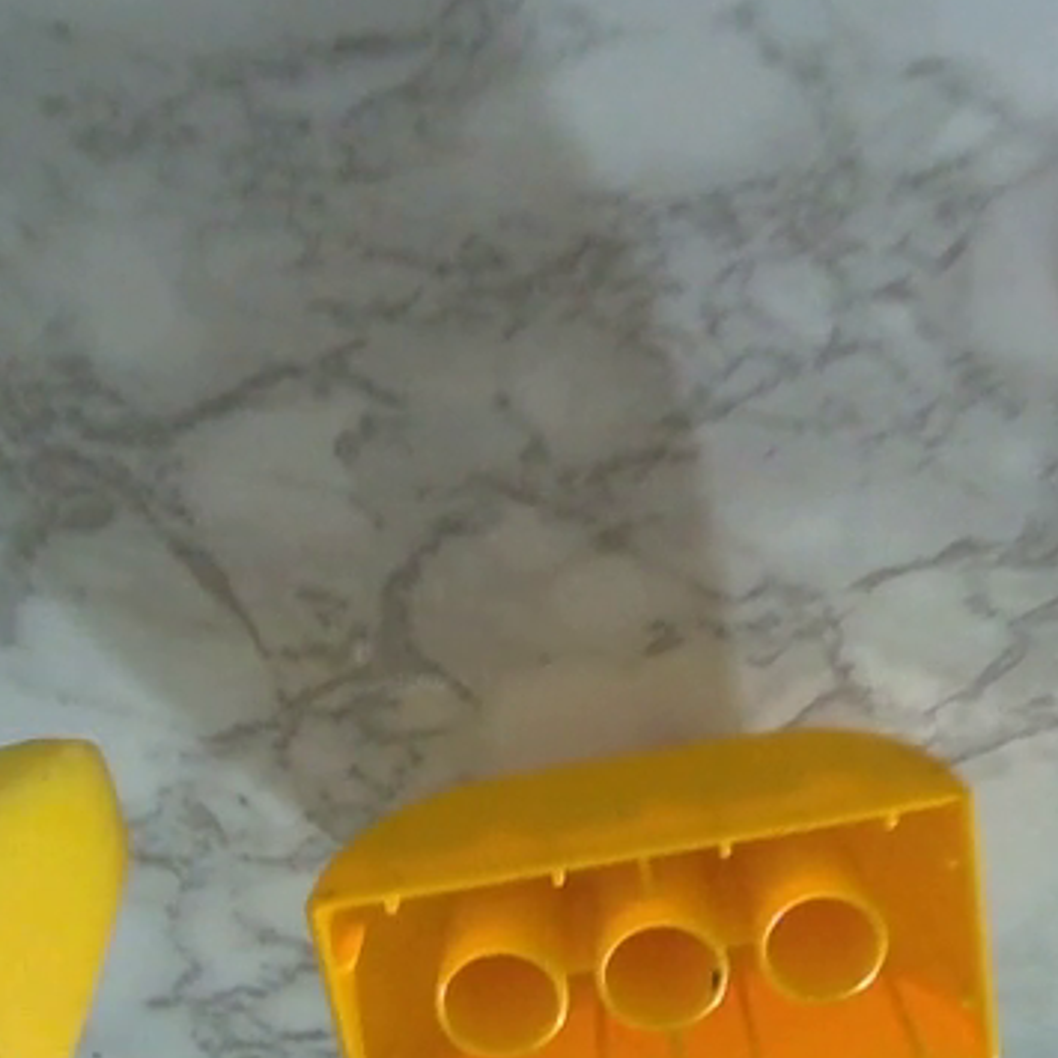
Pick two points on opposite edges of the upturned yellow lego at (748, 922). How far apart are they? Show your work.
Physical span ~ 6.2 cm
Opposite edges: (333, 996), (975, 883)
Apparent span = sqrt((975 - 333)**2 + (996 - 883)**2) = 652 px
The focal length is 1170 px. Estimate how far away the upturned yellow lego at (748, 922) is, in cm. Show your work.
Distance = focal length * physical span / apparent span = 1170 * 6.2 / 652 = 11.1 cm
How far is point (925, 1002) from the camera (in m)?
0.119
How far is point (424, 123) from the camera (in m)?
0.117
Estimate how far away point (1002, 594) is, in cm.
13.0
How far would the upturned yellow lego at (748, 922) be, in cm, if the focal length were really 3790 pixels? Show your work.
Distance = focal length * physical span / apparent span = 3790 * 6.2 / 652 = 36.0 cm
